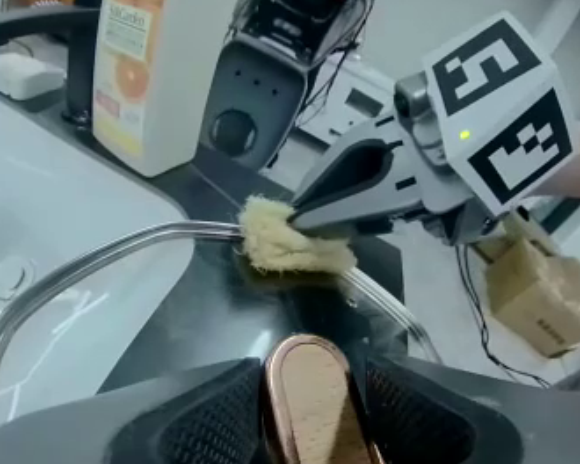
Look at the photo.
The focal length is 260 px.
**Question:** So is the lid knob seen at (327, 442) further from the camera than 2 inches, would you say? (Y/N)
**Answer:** Y

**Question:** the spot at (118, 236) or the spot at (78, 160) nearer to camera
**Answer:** Looks like the spot at (118, 236).

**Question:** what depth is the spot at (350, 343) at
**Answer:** 7.4 inches from the camera.

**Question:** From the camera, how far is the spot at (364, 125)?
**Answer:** Its depth is about 7.9 inches.

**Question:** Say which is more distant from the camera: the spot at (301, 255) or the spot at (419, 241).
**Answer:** The spot at (419, 241) is deeper.

